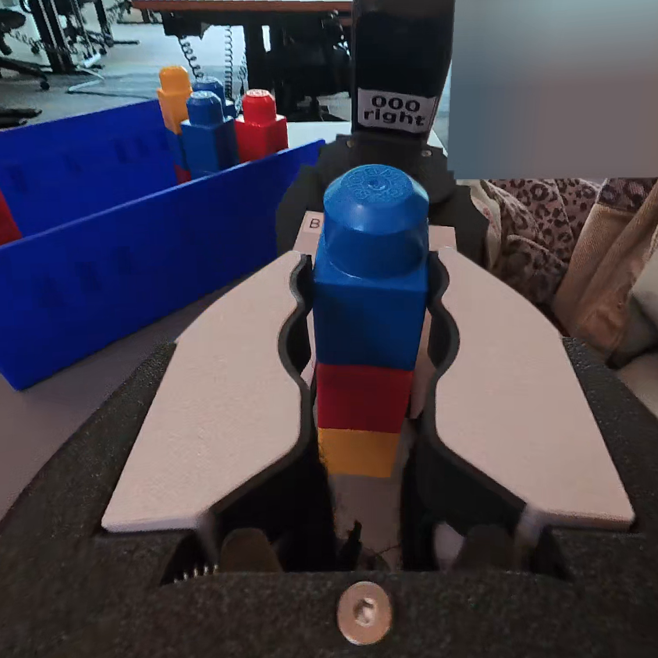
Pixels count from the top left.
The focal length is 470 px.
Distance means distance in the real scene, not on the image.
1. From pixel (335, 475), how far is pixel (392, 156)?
176 mm.
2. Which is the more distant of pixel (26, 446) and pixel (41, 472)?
Pixel (26, 446).
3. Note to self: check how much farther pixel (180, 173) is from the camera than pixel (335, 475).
222 mm.
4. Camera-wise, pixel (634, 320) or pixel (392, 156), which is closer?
Pixel (392, 156).
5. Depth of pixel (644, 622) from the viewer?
52 mm.
